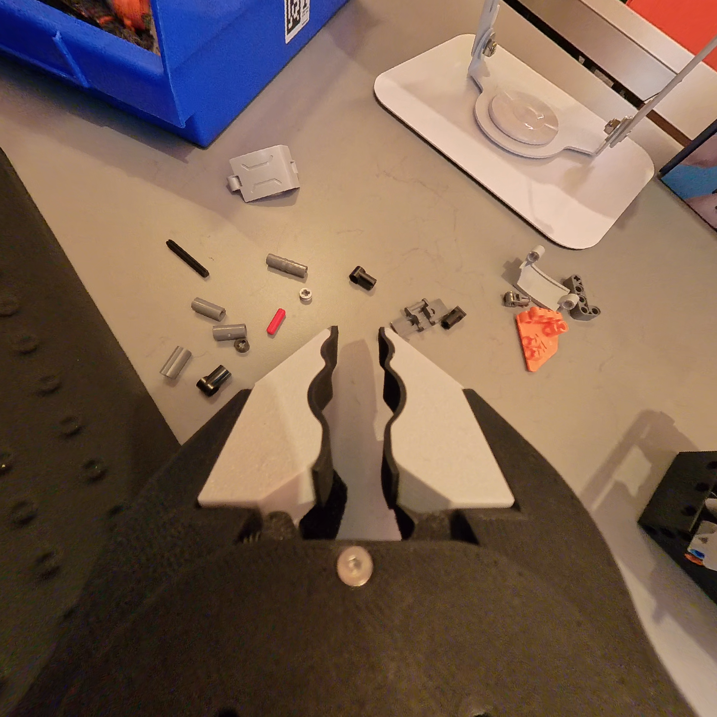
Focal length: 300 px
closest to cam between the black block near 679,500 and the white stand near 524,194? black block
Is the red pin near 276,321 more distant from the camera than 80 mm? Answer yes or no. yes
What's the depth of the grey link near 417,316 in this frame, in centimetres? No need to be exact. 18
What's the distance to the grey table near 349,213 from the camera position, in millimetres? 208
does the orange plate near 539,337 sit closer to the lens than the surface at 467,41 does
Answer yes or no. yes
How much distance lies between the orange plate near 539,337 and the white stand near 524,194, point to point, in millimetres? 123
